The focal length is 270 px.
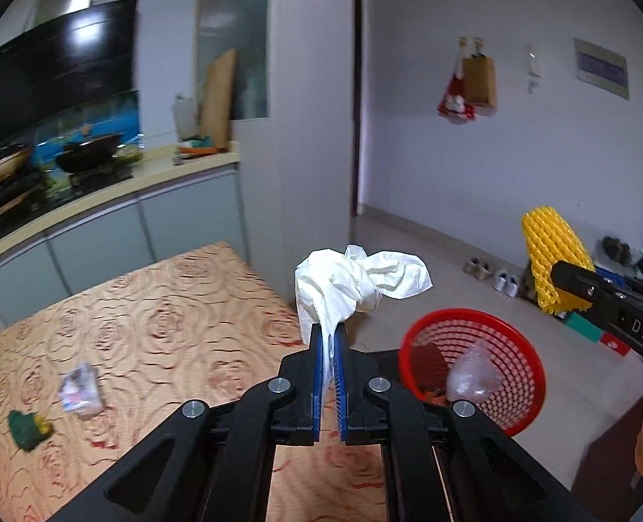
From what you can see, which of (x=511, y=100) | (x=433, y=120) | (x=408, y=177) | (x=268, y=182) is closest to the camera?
(x=268, y=182)

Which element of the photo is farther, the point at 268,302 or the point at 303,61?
the point at 303,61

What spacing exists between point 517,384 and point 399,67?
211.6 cm

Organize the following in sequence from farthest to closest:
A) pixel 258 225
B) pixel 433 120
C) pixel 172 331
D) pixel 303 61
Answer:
1. pixel 433 120
2. pixel 258 225
3. pixel 303 61
4. pixel 172 331

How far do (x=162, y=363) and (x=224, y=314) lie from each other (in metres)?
0.110

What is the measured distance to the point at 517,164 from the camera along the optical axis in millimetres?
1299

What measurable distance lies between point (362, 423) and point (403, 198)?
86.55 inches

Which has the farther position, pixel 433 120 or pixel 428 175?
pixel 428 175

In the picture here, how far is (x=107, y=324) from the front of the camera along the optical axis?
310 millimetres

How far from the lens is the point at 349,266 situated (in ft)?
0.421

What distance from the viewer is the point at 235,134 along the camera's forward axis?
0.878 metres

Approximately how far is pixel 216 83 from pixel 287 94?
0.416 metres

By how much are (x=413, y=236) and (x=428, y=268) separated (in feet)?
1.543

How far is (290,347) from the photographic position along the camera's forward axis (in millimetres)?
300

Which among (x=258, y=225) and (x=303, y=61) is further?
(x=258, y=225)

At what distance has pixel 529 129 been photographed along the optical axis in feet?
3.727

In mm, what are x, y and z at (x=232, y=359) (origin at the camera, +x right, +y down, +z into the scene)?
(-101, 111, 282)

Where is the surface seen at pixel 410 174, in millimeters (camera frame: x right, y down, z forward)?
(683, -671, 1955)

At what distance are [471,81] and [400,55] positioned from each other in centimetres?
62.7

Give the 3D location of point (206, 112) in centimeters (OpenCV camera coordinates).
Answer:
(-47.6, -61.4, 93.2)

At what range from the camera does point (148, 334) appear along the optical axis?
0.993 ft

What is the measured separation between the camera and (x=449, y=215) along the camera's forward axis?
1831 millimetres

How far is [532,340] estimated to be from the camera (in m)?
1.065
